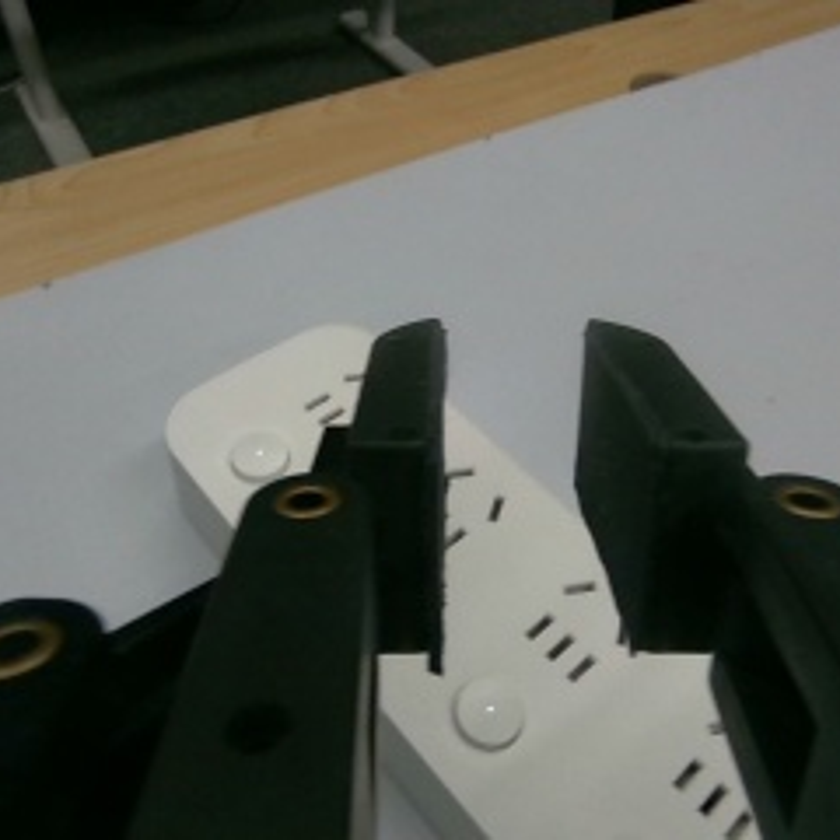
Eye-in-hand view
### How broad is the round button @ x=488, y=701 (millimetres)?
About 14 mm

